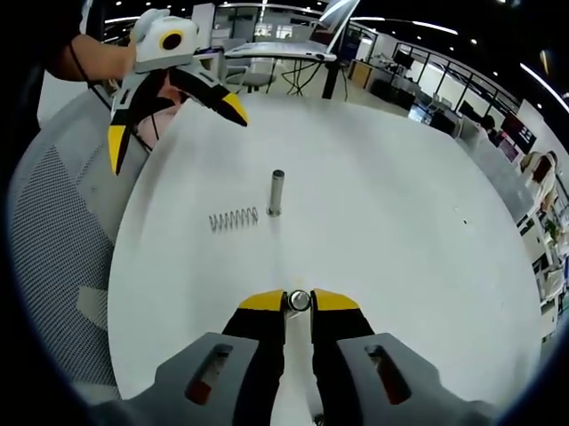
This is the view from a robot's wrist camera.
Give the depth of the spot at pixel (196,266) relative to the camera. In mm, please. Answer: Estimated at 160 mm.
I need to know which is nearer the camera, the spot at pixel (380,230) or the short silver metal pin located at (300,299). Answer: Looks like the short silver metal pin located at (300,299).
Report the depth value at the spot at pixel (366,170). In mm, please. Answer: Approximately 299 mm.
